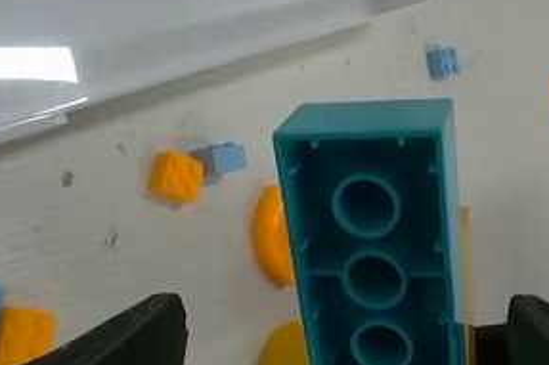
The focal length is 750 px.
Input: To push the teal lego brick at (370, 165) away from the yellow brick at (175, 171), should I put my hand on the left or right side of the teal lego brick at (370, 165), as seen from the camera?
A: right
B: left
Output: B
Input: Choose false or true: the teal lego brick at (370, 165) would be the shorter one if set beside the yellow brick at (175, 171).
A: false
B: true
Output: A
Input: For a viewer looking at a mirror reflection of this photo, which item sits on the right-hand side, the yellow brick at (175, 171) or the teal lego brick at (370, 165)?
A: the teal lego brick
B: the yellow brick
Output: B
